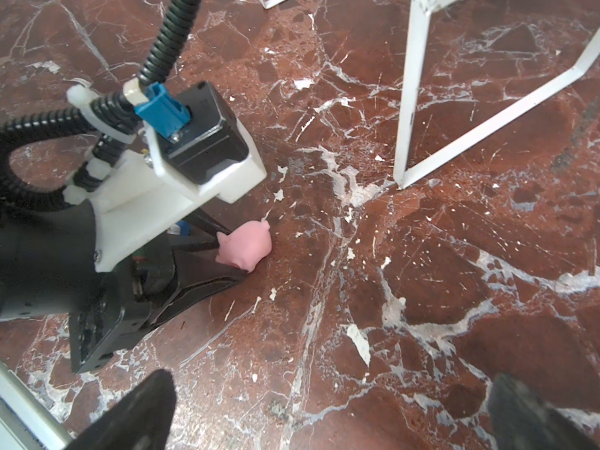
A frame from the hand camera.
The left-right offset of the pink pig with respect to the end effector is 6.0 centimeters to the left.
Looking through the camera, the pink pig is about 24.9 centimeters away.
